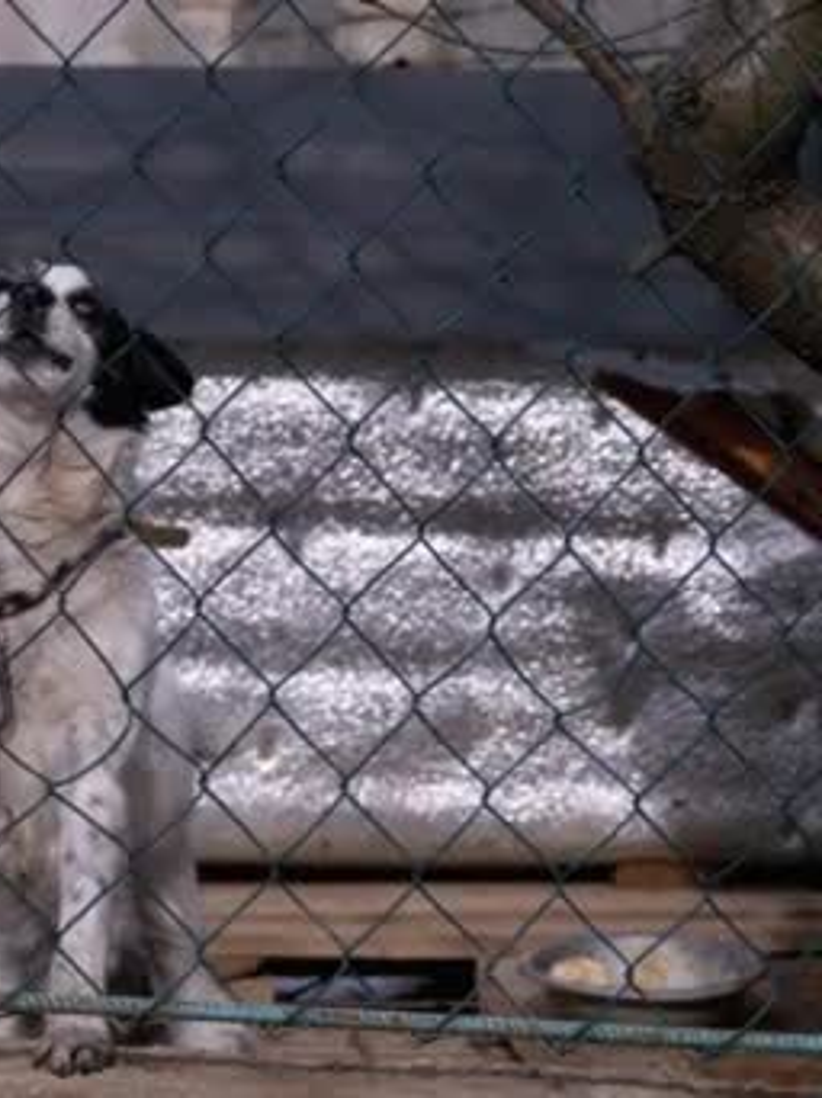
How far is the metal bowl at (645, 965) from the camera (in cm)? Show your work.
Endpoints: (530, 967), (762, 967)
Actual span ≈ 34.1 cm
Apparent span = 762 - 530 = 232 px
Focal length ≈ 6330 px
Distance = focal length · actual span / apparent span = 6330 · 34.1 / 232 = 930.4 cm
